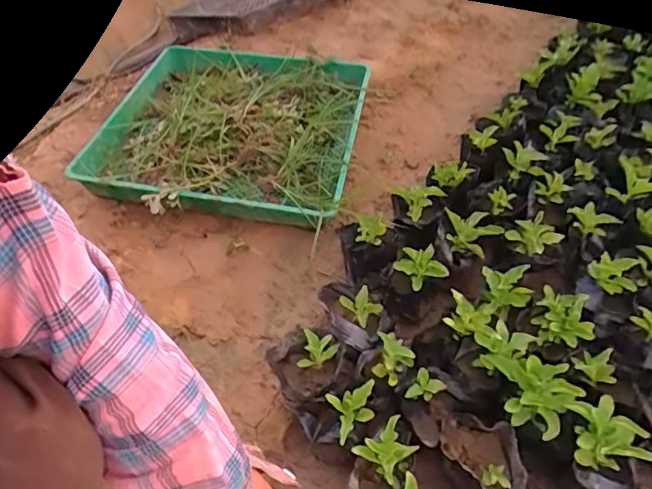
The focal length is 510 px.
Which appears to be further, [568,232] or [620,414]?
[568,232]

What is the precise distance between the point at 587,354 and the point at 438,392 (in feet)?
0.524

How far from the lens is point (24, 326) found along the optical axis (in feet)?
0.943

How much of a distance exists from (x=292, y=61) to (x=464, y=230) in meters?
0.534

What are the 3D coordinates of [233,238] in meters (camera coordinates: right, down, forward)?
(-0.135, -0.008, 0.741)

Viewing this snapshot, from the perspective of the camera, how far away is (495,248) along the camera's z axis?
2.103 feet

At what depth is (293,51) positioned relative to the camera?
1.104 metres

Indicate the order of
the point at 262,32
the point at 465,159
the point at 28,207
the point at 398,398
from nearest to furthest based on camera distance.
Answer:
the point at 28,207
the point at 398,398
the point at 465,159
the point at 262,32

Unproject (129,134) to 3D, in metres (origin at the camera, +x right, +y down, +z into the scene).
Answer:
(-0.340, -0.191, 0.881)

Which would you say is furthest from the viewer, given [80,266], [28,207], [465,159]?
[465,159]

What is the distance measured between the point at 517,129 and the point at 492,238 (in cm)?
24.0

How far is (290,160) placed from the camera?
2.677ft

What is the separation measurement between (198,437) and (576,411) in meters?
0.340

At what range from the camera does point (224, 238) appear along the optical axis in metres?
0.743

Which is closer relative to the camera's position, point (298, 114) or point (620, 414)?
point (620, 414)

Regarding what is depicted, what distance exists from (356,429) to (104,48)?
1246mm

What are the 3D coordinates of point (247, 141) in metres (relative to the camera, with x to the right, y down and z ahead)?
(-0.128, -0.167, 0.824)

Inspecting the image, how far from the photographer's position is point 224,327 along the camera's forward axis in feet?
2.163

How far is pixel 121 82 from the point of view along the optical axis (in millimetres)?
1159

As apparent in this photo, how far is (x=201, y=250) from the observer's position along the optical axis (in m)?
0.733

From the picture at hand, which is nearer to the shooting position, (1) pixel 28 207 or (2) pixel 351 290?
(1) pixel 28 207

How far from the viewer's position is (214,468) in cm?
35.0

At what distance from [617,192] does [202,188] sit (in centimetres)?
59.7
